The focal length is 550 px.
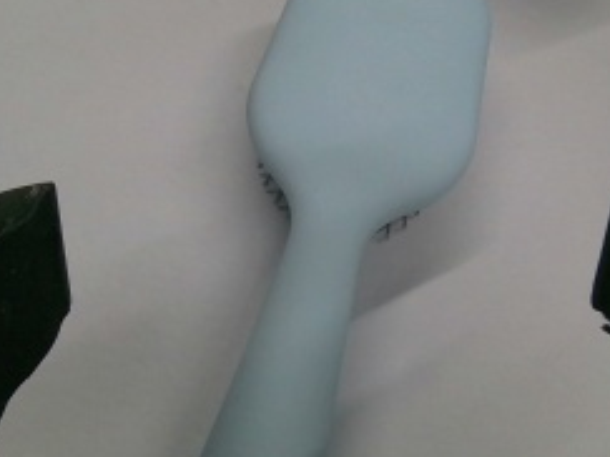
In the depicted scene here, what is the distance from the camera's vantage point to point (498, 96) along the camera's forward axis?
0.229 meters

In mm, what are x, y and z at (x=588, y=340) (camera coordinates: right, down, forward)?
(89, 35, 173)

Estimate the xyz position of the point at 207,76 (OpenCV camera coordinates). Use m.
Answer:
(-0.039, -0.061, 0.214)

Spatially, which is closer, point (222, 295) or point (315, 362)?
point (315, 362)

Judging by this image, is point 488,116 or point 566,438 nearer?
point 566,438

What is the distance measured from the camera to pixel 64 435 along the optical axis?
0.457 ft

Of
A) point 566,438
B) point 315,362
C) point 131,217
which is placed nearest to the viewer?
point 315,362

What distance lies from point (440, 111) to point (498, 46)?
0.104 meters

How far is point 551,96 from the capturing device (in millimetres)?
233

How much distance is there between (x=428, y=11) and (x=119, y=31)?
0.126 metres

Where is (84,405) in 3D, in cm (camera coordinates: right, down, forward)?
(-5.8, 4.6, 14.4)

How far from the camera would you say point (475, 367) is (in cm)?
16.3

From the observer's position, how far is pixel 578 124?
22.5 centimetres

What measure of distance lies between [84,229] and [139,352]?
0.149 ft

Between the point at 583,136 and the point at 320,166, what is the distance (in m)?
0.130

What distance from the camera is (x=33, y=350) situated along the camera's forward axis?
8.2 centimetres

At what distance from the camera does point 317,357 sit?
130 millimetres

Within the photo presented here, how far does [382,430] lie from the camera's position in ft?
0.493

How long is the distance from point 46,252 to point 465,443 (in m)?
0.121

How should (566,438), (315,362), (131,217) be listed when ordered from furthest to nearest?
(131,217) > (566,438) > (315,362)

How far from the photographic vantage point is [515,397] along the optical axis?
160 millimetres

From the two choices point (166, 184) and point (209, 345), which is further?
point (166, 184)

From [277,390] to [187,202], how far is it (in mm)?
80
